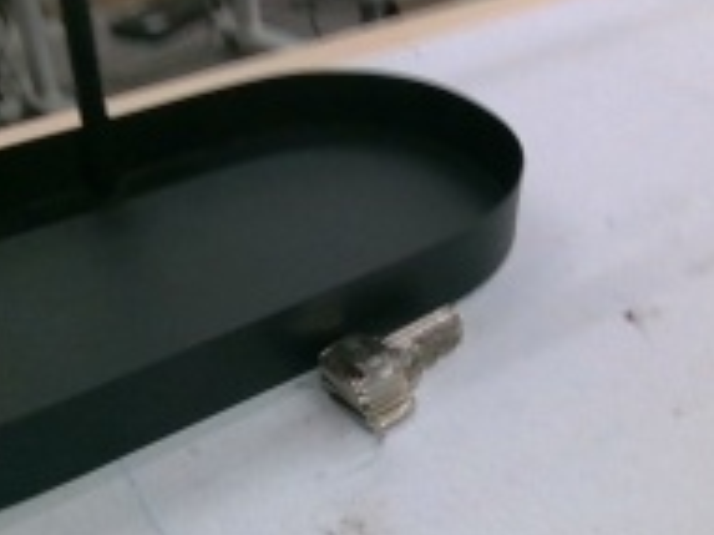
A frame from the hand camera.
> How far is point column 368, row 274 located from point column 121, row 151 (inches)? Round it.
6 in
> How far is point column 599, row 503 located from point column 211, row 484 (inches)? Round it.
4 in
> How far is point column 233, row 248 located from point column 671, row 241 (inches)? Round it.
7 in
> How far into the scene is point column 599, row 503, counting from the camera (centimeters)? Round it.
22 cm
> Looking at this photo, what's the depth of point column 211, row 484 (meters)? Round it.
0.23 m
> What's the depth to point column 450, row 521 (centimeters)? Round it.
22 cm
